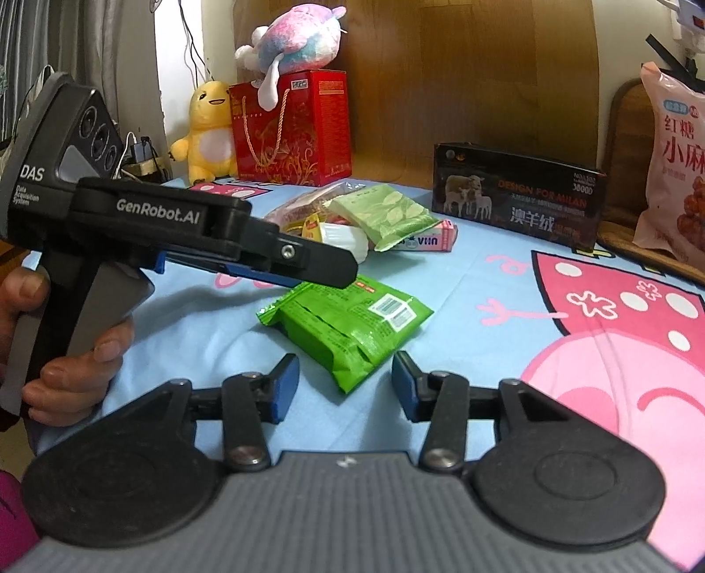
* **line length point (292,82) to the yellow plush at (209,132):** 21.0 cm.
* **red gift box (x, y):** (292,128)
